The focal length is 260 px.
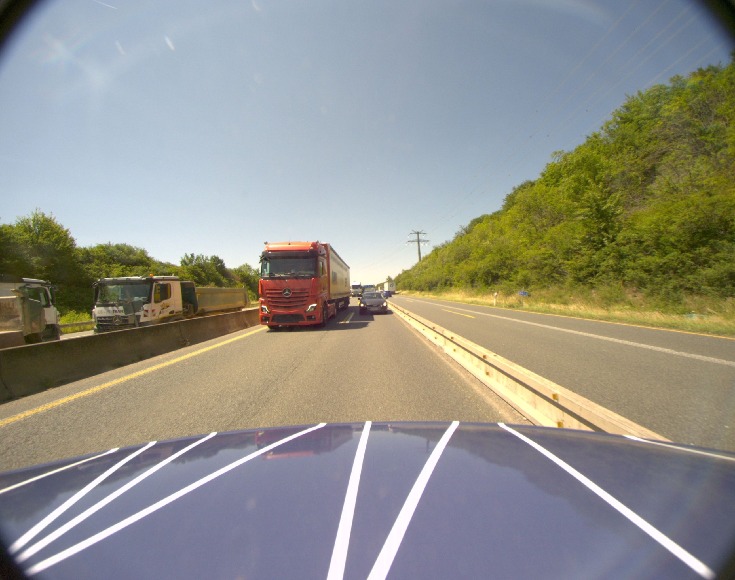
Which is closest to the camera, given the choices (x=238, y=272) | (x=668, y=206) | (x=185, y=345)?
(x=185, y=345)

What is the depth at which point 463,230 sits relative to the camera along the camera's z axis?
55.3m

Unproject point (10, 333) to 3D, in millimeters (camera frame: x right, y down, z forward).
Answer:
(-10276, 1153, 7406)

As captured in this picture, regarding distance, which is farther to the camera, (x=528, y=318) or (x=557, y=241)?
(x=557, y=241)

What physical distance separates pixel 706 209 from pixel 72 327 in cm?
3903

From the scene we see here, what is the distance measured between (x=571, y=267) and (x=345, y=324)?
14.8 meters

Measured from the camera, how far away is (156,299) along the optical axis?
415 inches

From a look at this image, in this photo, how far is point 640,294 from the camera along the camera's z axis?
1217 cm

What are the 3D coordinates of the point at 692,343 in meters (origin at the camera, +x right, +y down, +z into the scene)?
(8.07, 1.27, 6.43)

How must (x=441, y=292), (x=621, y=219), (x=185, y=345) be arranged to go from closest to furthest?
1. (x=185, y=345)
2. (x=621, y=219)
3. (x=441, y=292)

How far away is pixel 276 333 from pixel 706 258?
17.3 m

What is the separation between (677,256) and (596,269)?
4.19 metres

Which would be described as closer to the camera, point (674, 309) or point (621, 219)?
point (674, 309)

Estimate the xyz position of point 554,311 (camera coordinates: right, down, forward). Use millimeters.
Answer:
(9967, 1028, 13876)

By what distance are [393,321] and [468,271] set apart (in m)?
21.4

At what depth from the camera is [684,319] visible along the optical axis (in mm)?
8982

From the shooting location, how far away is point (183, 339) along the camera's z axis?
8.33 m

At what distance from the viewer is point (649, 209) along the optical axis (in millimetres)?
13909

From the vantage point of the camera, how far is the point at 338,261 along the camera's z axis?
16.4m

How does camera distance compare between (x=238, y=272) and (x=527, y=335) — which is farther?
(x=238, y=272)

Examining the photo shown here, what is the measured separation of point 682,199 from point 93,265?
54.4 metres

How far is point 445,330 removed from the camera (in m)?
9.84

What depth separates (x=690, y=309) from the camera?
9.75 m
